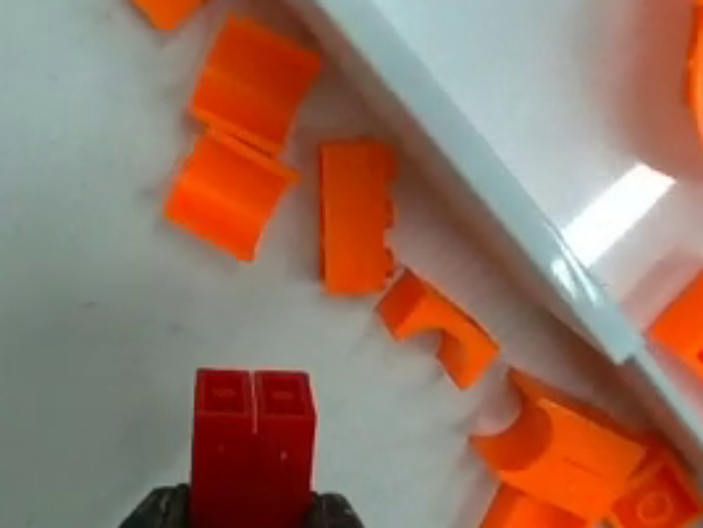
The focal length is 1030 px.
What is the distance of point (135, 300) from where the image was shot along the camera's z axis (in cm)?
16.5

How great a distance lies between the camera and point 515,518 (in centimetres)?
18.1

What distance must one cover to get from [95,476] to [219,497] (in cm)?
4.9

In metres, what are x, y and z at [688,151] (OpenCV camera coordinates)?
(0.053, -0.017, 0.170)

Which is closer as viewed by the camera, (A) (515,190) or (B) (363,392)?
(A) (515,190)

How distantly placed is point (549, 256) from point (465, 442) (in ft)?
0.20

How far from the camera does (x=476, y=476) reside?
184 mm

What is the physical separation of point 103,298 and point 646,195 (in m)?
0.09

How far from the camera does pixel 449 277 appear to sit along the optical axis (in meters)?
0.17

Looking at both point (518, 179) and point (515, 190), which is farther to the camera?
point (518, 179)

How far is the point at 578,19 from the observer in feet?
0.53

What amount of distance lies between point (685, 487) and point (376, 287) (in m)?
0.07

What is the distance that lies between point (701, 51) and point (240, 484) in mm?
86

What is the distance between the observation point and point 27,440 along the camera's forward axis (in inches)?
6.58

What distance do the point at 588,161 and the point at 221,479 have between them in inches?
3.11

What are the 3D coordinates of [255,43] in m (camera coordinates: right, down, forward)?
(-0.014, -0.031, 0.153)

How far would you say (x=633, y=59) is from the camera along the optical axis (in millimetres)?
164

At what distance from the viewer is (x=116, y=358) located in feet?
0.55

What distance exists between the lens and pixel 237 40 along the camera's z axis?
0.15 m

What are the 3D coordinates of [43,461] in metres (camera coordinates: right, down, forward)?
(-0.052, 0.033, 0.168)
